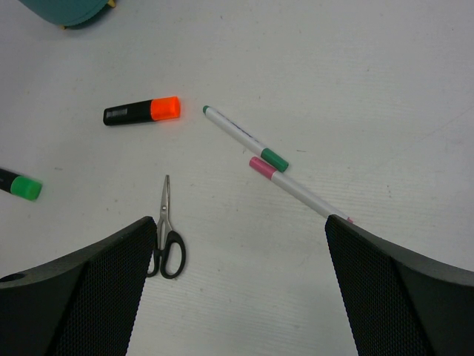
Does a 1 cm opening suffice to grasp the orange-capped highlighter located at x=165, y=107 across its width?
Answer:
no
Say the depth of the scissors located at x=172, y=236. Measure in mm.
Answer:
The scissors located at x=172, y=236 sits 326 mm from the camera.
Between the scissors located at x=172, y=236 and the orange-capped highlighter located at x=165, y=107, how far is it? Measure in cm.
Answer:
The straight-line distance between the orange-capped highlighter located at x=165, y=107 and the scissors located at x=172, y=236 is 15.2 cm.
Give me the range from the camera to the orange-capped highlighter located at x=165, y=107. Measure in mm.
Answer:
In this image, the depth of the orange-capped highlighter located at x=165, y=107 is roughly 349 mm.
